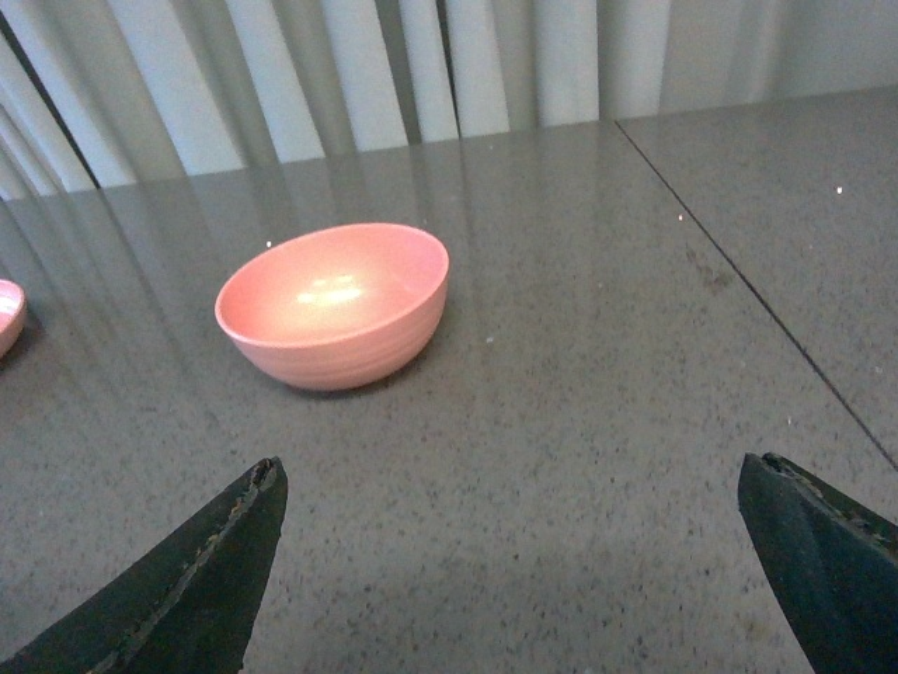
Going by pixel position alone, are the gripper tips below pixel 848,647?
no
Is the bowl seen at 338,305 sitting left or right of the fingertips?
left
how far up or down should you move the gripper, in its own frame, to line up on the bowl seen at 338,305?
down 98 millimetres
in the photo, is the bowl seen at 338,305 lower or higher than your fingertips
higher
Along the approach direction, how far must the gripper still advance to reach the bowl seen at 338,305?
265 millimetres
